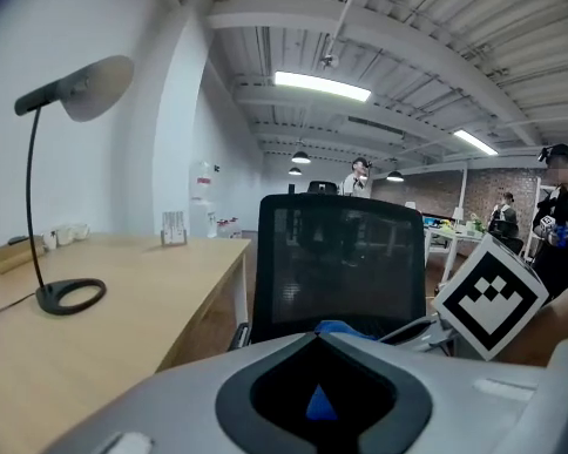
Checking: how far is point (268, 232) from my camera right now in metres?
Answer:
roughly 0.46 m
How far is point (457, 265) from where the picture was taken in metres?
Answer:
roughly 2.47 m
From where this photo was taken, how far away is point (339, 207) in metres?
Answer:
roughly 0.48 m
